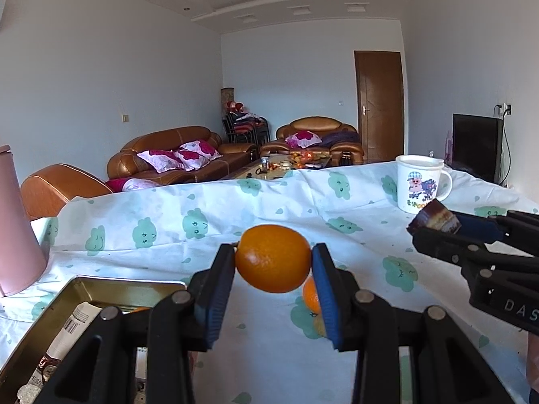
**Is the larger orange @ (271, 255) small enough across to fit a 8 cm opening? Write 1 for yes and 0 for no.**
1

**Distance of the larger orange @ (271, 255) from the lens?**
0.109 m

